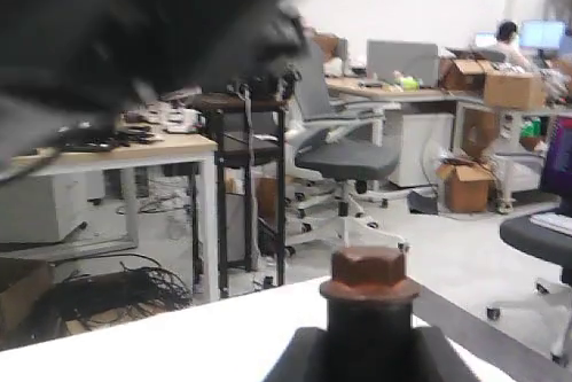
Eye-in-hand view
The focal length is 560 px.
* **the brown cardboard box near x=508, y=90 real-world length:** 1.2 feet
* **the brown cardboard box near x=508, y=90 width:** 0.7 feet
